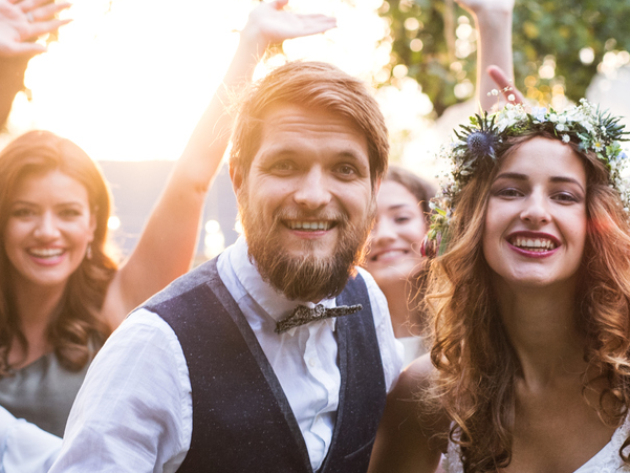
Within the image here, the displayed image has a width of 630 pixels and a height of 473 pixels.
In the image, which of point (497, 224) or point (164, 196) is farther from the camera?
point (164, 196)

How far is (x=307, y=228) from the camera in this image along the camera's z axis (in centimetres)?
234

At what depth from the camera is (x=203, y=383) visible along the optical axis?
2.24 meters

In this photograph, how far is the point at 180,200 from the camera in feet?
10.9

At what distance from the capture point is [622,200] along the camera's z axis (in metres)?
2.66

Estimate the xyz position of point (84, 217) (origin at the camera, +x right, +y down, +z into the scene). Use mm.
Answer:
(-804, -70, 3539)

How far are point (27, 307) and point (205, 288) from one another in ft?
4.50

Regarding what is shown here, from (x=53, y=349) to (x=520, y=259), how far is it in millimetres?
1714

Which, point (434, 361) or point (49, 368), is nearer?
point (434, 361)

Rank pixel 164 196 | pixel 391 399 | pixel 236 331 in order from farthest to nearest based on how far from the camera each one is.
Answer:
1. pixel 164 196
2. pixel 391 399
3. pixel 236 331

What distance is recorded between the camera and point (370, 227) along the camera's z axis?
2.47 metres

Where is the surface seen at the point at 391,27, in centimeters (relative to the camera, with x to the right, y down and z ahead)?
(64, -176, 813)

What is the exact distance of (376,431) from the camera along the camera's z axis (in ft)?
8.49

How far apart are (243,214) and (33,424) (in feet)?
3.96

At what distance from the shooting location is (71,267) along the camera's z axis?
3.51 m

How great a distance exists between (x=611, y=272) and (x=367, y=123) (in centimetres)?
80

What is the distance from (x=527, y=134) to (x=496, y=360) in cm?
64

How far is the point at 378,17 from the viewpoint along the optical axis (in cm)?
825

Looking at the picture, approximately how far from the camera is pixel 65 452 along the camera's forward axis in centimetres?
215

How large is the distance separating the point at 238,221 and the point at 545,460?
104 cm

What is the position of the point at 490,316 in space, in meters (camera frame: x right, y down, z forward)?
(0.50, 0.23, 2.76)

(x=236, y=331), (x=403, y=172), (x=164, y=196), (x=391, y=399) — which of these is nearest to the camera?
(x=236, y=331)
